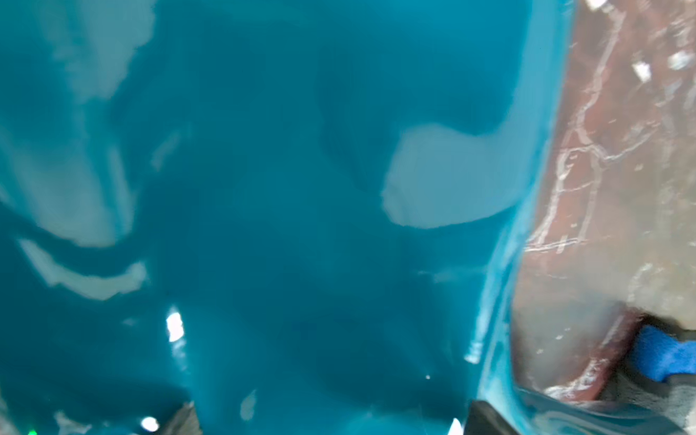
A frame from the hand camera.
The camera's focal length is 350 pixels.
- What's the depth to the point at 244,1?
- 8.0 centimetres
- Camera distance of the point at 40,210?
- 7.2 centimetres
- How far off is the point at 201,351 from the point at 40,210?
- 5.0 centimetres
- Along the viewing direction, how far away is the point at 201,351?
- 9.6 centimetres
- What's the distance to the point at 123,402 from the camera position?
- 9.0 centimetres
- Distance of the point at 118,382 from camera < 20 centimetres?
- yes
